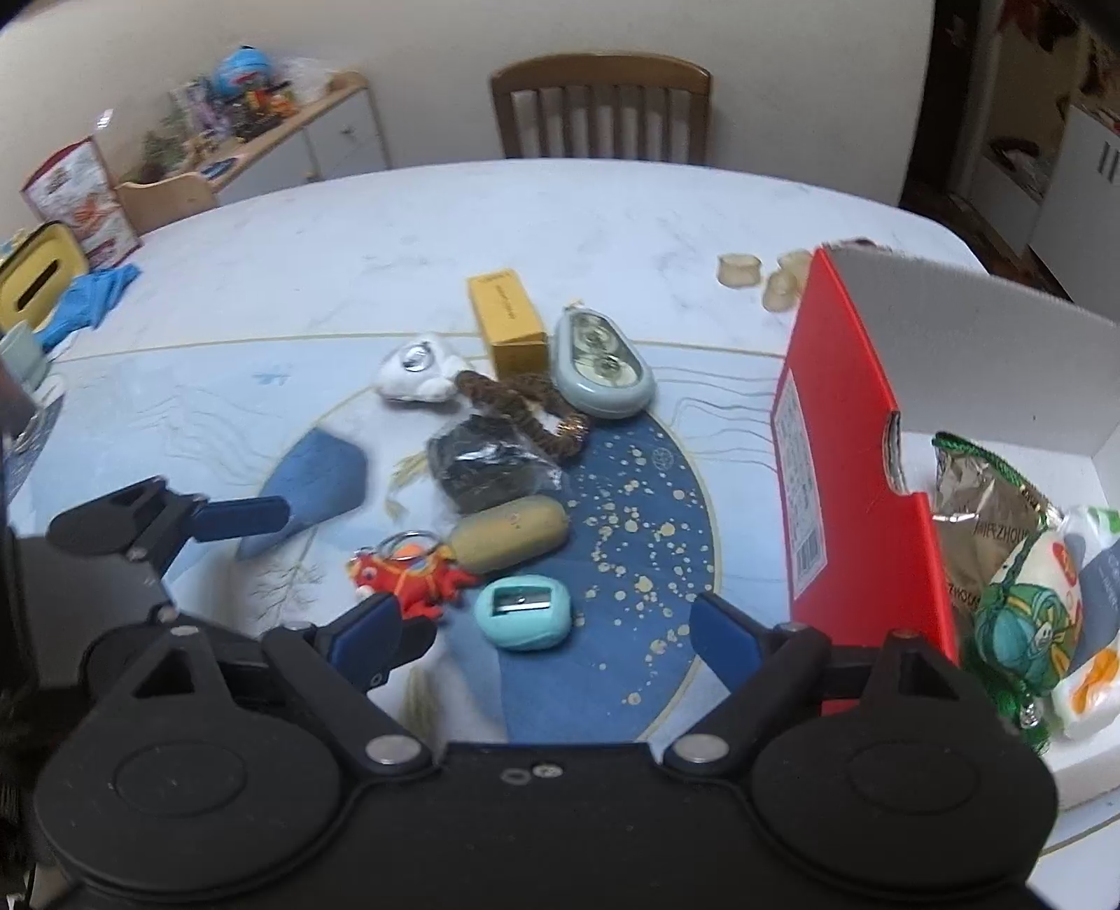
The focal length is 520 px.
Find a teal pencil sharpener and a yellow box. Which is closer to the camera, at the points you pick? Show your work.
Teal pencil sharpener: at (519, 611), depth ≈ 20.2 cm
Yellow box: at (515, 336), depth ≈ 27.6 cm
Depths: 20.2 < 27.6
Closer: teal pencil sharpener
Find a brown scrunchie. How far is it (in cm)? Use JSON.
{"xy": [507, 396], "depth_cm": 23.4}
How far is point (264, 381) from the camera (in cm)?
33.0
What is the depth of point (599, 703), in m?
0.195
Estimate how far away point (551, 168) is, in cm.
48.0
